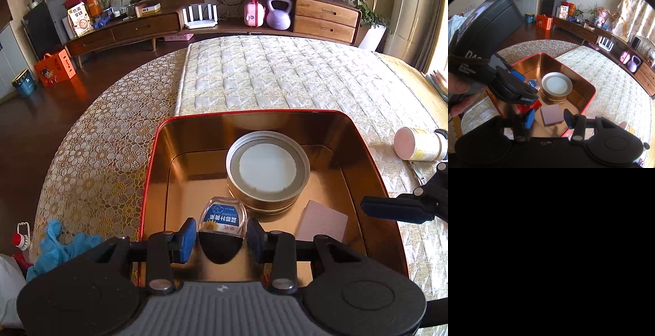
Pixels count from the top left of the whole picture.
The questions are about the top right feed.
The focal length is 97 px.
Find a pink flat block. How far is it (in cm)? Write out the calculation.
Pixel: (552, 114)
Edge pixels: (550, 105), (554, 125)
Size in the image = √((554 - 550)² + (125 - 105)²) = 20 px
Real size ≈ 4.4 cm
Depth = focal length · real size / size in the image = 97 · 4.4 / 20 = 21.3 cm
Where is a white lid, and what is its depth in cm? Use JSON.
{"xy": [556, 86], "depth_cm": 23.2}
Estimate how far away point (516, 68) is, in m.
0.228
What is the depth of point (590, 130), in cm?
19.7
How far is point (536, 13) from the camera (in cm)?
203.6
